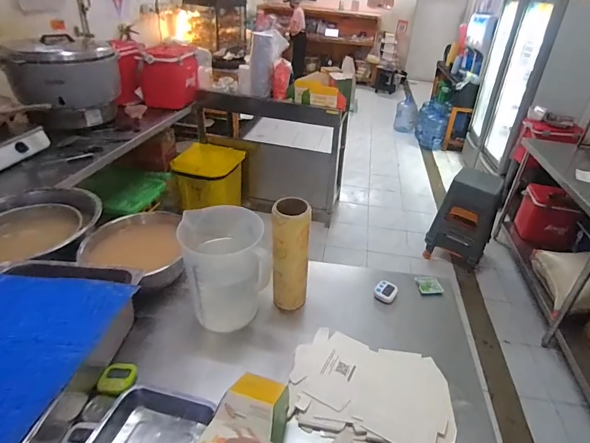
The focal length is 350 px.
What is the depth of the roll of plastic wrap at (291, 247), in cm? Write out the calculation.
Edges: (291, 197), (291, 312)
Actual size ~ 29.9 cm
Size in the image = 312 - 197 = 115 px
Distance = focal length * actual size / size in the image = 350 * 29.9 / 115 = 91.0 cm
